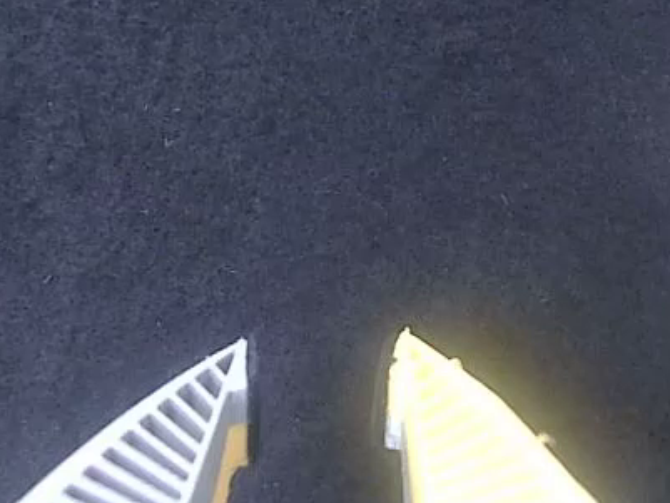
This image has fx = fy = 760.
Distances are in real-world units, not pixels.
Compute the norm of the vector from the spot at pixel (268,390) to the spot at pixel (355,137).
6.4 centimeters or so.
distance the spot at pixel (408,366) and the spot at pixel (488,10)
11.5 centimeters or so.
Distance from the spot at pixel (169,284) to the spot at pixel (640,159)?
Just about 11.8 centimeters.
Work out how far the spot at pixel (408,366) is from the camera's viewpoint.
12.2 centimeters.
